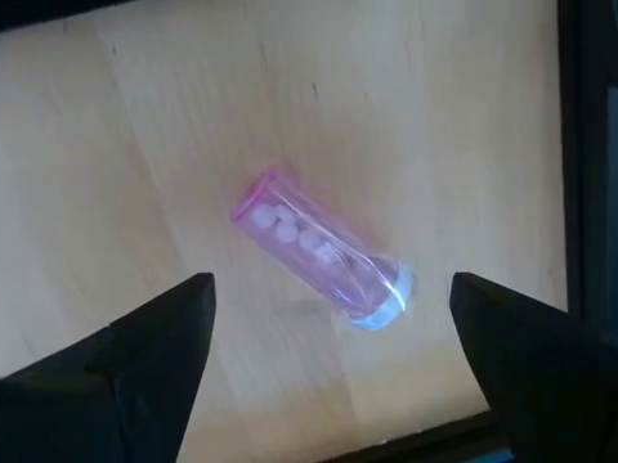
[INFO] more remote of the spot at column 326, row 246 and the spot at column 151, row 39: The spot at column 326, row 246
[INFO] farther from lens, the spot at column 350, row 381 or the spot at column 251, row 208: The spot at column 350, row 381
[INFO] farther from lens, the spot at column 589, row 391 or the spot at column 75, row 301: The spot at column 75, row 301
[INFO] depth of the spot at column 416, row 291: 7 inches
